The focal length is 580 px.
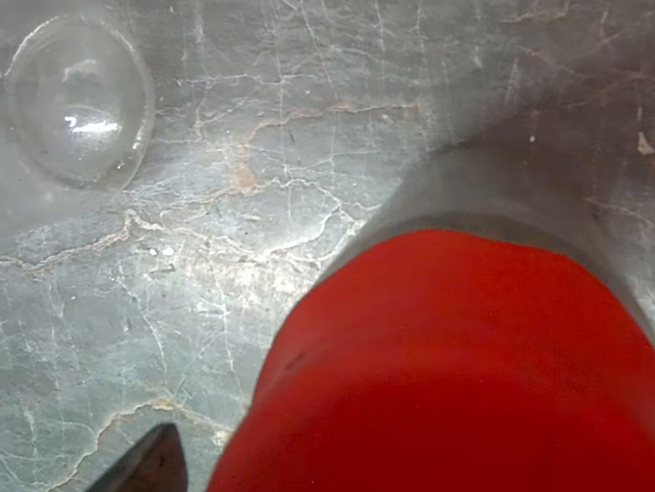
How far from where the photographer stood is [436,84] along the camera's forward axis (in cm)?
18.2

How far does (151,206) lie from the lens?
227mm

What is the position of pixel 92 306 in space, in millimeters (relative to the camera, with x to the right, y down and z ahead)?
(-85, 18, 245)

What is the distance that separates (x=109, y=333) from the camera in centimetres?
24.6

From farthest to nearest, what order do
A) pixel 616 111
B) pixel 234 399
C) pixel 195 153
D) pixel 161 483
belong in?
pixel 234 399, pixel 195 153, pixel 616 111, pixel 161 483

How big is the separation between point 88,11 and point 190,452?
157 mm

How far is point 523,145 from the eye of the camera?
0.178 m

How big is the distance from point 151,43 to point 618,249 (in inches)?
6.83

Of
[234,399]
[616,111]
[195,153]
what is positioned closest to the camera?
[616,111]

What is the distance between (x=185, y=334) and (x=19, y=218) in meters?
0.076

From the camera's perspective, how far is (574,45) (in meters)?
0.165

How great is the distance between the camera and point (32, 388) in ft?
0.865

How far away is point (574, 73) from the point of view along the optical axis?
167 millimetres

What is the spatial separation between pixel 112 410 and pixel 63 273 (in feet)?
0.173

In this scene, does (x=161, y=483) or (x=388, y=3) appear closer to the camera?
(x=161, y=483)

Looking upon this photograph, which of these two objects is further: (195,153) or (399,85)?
(195,153)

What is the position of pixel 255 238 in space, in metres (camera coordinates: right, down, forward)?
(-0.024, -0.004, 0.217)

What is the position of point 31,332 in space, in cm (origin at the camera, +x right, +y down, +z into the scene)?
(-11.1, 2.7, 25.7)

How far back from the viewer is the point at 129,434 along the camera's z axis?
255 millimetres

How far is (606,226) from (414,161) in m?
0.066

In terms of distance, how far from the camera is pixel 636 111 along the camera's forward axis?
16.4 cm

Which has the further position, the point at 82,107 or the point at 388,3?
the point at 82,107

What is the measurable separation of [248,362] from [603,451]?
0.582ft
